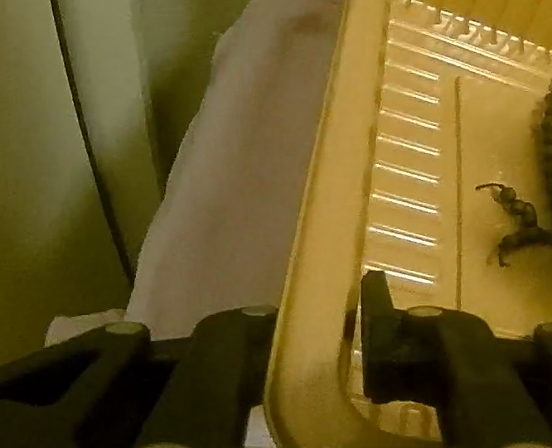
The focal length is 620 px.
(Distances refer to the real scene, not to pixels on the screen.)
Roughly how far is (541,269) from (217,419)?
0.186 metres

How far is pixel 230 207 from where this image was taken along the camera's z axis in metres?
0.246

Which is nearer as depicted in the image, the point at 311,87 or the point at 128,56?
the point at 311,87

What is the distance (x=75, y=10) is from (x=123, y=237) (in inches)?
13.00

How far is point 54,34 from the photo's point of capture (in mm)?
451

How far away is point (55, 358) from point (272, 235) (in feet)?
0.520

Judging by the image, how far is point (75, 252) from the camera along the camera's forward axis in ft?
1.985

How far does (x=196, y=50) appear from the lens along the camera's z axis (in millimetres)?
522

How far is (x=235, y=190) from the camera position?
0.250 metres

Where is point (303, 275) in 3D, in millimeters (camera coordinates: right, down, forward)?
(5, 10, 118)

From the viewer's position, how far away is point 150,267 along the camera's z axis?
230 mm

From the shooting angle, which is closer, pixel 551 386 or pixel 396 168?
pixel 551 386

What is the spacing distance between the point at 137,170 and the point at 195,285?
40.5 cm

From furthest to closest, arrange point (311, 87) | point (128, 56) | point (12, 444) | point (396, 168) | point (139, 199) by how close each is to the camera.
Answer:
point (139, 199) > point (128, 56) > point (311, 87) > point (396, 168) > point (12, 444)

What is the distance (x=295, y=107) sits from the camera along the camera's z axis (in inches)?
10.83

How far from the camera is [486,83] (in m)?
0.278

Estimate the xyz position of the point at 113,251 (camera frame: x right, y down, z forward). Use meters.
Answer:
(-0.191, 0.035, 0.713)

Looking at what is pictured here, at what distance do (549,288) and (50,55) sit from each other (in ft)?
1.325

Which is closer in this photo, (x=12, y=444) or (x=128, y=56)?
(x=12, y=444)

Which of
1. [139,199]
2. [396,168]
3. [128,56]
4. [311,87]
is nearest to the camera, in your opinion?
[396,168]

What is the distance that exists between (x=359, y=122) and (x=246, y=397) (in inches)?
3.34

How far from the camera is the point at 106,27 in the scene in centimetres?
46.0

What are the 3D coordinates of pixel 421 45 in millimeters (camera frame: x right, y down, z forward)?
(69, -85, 282)
